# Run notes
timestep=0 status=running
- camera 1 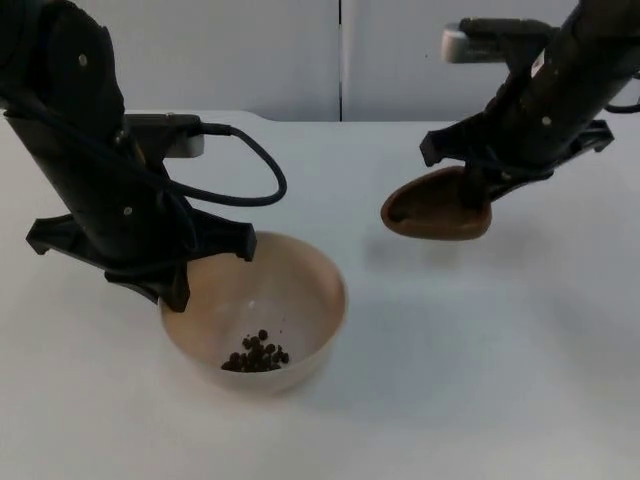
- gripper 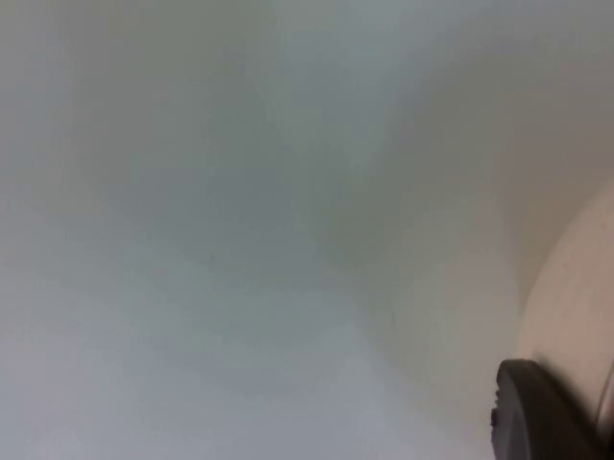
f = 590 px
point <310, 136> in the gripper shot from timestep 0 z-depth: 16 cm
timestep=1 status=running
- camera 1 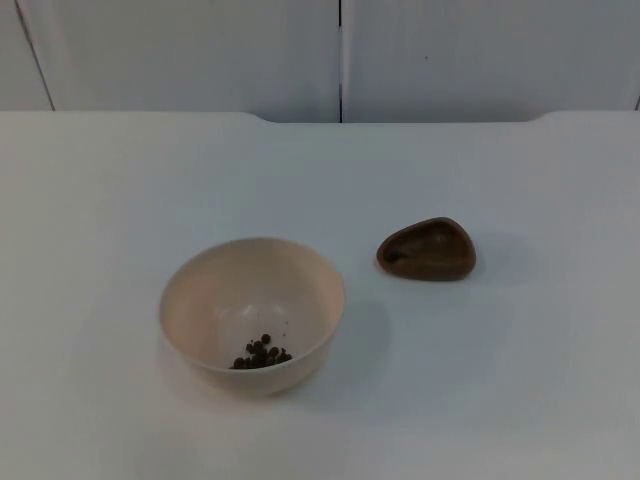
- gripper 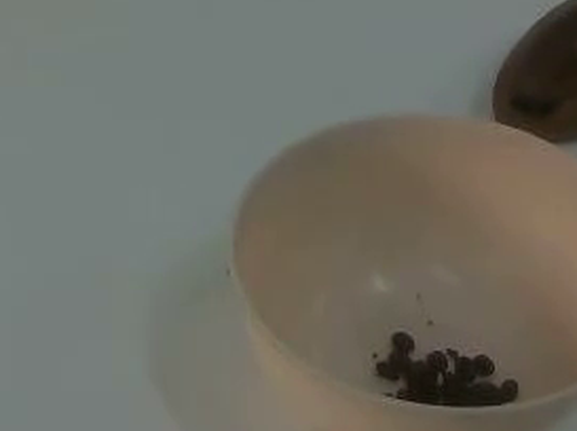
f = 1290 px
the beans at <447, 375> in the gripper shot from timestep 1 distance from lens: 50 cm
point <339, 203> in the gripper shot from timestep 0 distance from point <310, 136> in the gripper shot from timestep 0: 2 cm
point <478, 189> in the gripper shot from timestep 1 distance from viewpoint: 52 cm
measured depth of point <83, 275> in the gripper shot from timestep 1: 53 cm
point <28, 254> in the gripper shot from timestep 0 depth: 16 cm
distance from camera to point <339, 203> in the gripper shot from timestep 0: 17 cm
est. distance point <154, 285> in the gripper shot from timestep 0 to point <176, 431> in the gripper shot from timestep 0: 4 cm
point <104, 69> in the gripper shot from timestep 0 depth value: 16 cm
